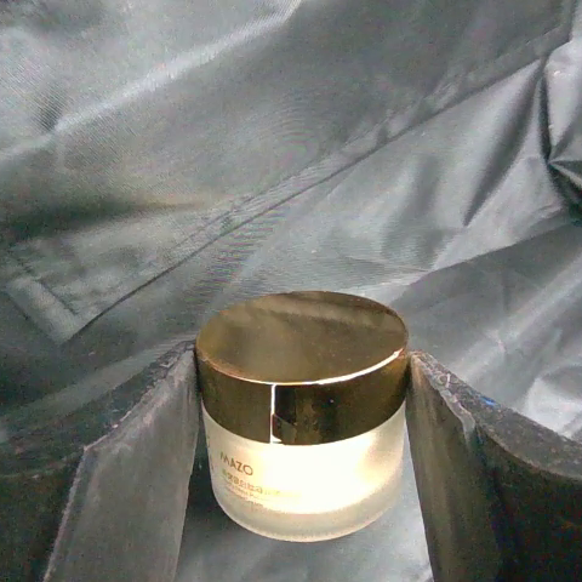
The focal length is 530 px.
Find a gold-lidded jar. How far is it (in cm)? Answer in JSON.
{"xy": [301, 351], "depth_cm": 12.4}
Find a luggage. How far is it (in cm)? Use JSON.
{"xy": [480, 163], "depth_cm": 24.9}
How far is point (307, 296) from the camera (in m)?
0.156
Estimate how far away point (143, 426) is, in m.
0.089
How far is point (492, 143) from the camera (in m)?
0.248
